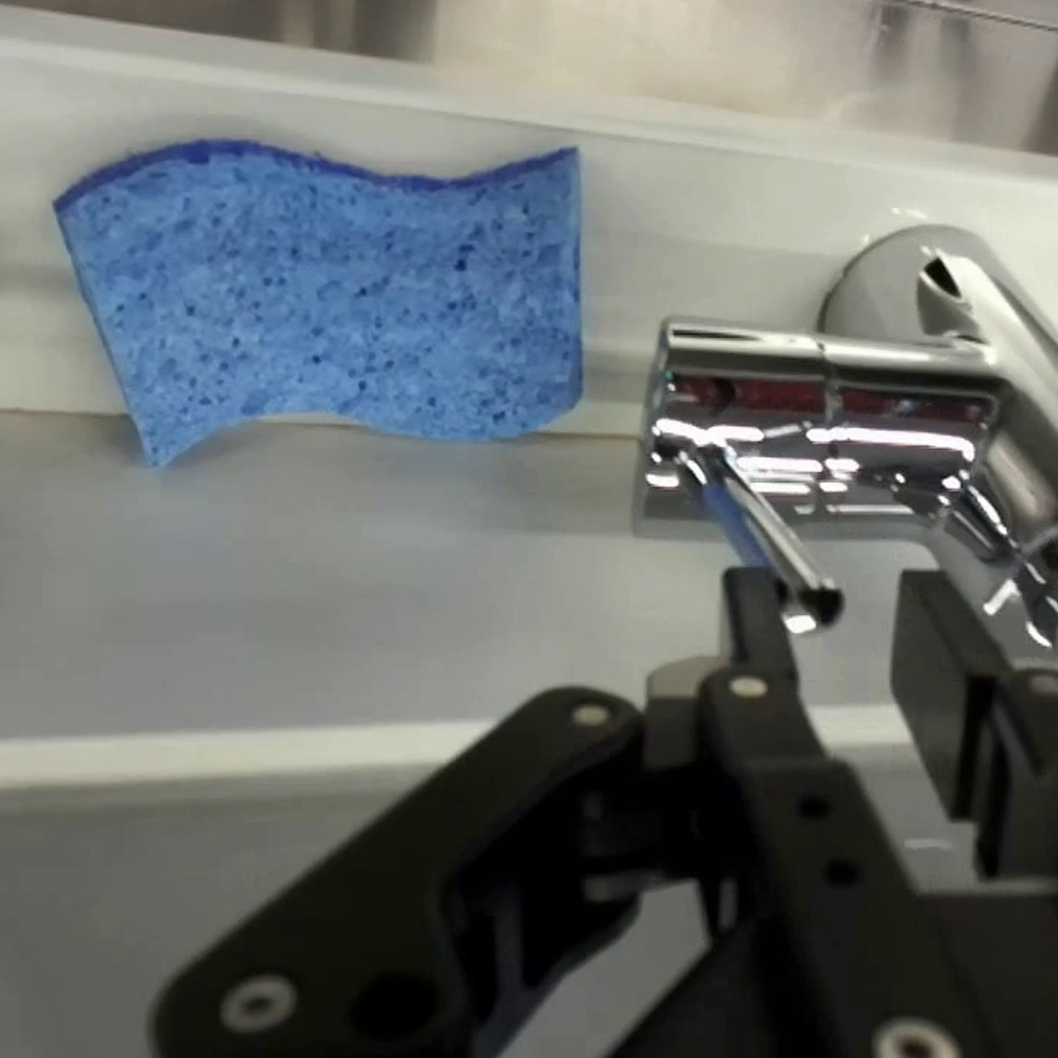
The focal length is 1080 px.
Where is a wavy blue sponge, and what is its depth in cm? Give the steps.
Position in the image: (338, 292)
Edge pixels: (88, 310), (581, 271)
Apparent span = sqrt((581 - 88)**2 + (310 - 271)**2) = 495 px
Physical span ~ 10.5 cm
Depth = focal length * physical span / apparent span = 1080 * 10.5 / 495 = 22.9 cm
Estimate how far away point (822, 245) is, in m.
0.28
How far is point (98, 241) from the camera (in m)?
0.21
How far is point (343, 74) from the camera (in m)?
0.23
